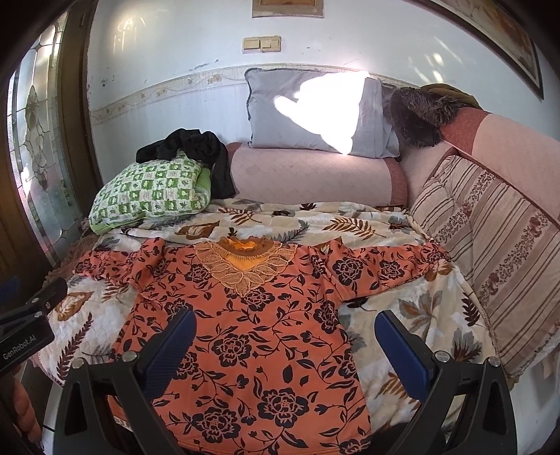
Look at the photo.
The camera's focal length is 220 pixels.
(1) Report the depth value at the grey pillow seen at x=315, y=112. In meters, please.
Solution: It's 0.755 m away.
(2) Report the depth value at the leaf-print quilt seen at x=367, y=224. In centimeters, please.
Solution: That's 72.8 cm.
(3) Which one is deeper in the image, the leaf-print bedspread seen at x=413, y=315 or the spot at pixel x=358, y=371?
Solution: The leaf-print bedspread seen at x=413, y=315, by depth.
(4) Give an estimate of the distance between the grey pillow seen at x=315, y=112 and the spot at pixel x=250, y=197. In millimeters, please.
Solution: ~447 mm
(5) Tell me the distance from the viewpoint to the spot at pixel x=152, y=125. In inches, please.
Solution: Depth: 33.4 in.
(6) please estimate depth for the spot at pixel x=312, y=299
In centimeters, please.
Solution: That's 41.5 cm.
